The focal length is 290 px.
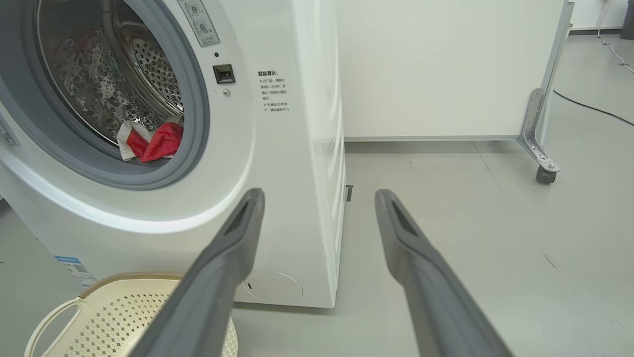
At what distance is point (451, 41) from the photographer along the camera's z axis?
0.801 m

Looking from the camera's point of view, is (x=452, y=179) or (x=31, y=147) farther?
(x=452, y=179)

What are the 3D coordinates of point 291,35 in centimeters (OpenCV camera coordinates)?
(-2.5, -13.8, 28.1)

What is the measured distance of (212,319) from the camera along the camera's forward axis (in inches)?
2.56

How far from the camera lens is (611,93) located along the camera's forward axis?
1318 mm

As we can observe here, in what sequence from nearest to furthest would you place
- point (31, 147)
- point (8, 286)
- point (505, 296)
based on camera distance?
point (31, 147) → point (505, 296) → point (8, 286)

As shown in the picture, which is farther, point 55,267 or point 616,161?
point 616,161

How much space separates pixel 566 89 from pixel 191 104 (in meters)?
1.763

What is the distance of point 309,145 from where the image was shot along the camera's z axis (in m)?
0.347

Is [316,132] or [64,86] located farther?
[64,86]

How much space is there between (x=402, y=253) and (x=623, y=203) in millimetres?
1023

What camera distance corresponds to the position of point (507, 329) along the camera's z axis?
0.507 meters

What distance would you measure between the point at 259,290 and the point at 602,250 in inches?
29.94

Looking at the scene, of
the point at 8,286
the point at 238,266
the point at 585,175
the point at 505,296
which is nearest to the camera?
the point at 238,266

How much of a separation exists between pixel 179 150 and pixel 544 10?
0.912 meters

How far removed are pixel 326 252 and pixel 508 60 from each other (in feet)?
2.503

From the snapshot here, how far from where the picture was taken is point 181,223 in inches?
18.21

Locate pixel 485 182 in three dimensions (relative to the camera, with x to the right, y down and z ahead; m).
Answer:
(0.513, 0.011, 0.881)

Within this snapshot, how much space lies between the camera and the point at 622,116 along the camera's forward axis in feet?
3.707

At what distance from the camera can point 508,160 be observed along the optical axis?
3.166 ft

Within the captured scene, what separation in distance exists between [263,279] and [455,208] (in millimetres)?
568

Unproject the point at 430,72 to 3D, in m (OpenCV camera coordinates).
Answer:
(0.330, -0.311, 0.859)

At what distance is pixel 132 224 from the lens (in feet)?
1.560
